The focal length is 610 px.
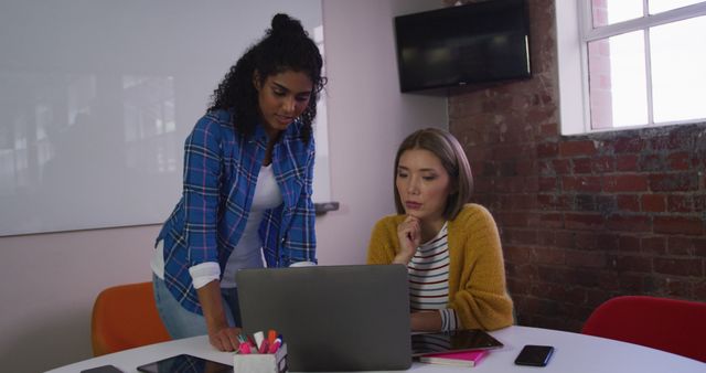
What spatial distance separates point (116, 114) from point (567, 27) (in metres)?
2.11

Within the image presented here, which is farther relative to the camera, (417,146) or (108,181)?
(108,181)

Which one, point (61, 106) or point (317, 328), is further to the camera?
point (61, 106)

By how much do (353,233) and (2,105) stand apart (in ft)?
5.74

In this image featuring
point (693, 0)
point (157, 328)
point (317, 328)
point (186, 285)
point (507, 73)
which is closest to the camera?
point (317, 328)

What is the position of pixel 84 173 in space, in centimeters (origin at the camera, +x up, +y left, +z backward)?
(5, 104, -235)

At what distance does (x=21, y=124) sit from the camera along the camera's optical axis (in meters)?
2.22

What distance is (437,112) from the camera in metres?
3.61

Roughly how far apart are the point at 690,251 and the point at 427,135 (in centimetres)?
138

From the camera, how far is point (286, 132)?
1628 mm

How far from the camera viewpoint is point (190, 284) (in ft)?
4.90

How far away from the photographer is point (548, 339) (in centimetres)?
131

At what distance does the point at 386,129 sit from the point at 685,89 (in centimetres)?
149

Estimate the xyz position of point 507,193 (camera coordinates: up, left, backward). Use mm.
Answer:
(-38, -814, -3193)

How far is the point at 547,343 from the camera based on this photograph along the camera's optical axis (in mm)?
1274

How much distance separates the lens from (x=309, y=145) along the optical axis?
5.43 feet

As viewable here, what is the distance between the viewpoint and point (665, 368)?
1.09 m

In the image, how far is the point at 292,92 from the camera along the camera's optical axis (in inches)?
57.5

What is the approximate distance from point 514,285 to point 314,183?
3.84 feet

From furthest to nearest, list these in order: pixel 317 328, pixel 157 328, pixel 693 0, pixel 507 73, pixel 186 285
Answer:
pixel 507 73
pixel 693 0
pixel 157 328
pixel 186 285
pixel 317 328

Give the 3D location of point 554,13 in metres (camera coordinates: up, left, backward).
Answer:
(0.83, -0.97, -2.93)

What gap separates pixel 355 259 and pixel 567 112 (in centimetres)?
132

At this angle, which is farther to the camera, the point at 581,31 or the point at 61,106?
the point at 581,31
